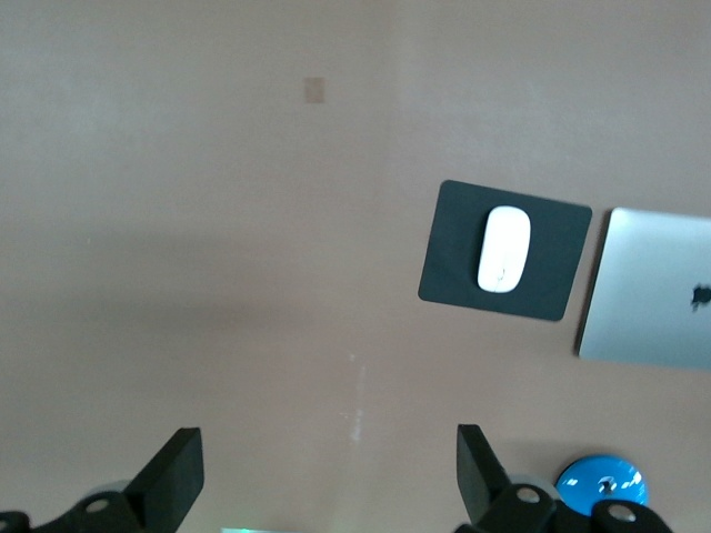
Query: Tell me the width of the mouse in the real world. Give it in m. Number only.
Result: 0.058
Query: What is the longest dimension of the mouse? Give it in m. Number only.
Result: 0.113
Query: Estimate depth: the mouse. Give it in m. Number only.
Result: 0.552
